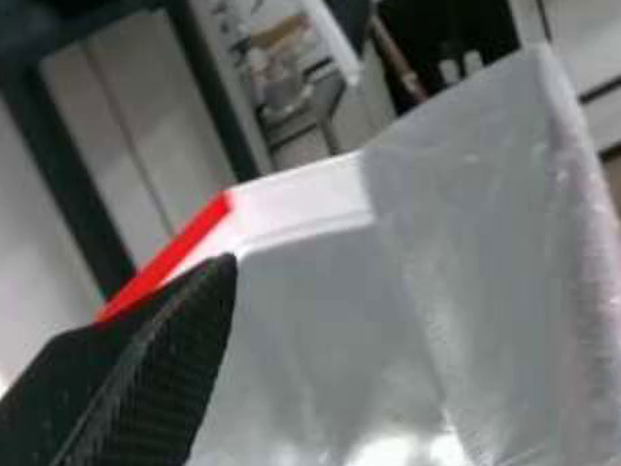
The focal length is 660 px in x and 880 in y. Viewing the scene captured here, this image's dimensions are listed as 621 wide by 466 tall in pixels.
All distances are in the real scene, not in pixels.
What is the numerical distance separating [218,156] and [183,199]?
167mm

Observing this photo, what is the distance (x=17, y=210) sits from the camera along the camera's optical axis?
94.5cm

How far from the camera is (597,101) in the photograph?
2.556 m

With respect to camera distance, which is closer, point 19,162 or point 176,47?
point 19,162

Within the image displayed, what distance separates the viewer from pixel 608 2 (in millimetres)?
2459

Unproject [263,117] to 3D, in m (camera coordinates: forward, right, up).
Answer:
(1.778, -0.110, 0.222)

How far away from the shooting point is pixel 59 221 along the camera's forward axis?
3.289 ft

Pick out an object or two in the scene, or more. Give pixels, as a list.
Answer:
- food delivery bag [405, 463]

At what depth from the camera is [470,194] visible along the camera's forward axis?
12.35 inches

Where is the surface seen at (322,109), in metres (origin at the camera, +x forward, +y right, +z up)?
(1.863, 0.041, 0.254)

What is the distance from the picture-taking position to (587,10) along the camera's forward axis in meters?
2.486

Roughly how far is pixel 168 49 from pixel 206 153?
159 millimetres

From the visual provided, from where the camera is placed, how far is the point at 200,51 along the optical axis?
4.489ft

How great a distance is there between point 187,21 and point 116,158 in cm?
33.0

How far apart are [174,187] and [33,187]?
28.8 cm

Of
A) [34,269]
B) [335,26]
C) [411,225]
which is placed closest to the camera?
[411,225]

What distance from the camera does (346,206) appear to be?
35.0 cm

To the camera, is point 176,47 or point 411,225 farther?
point 176,47
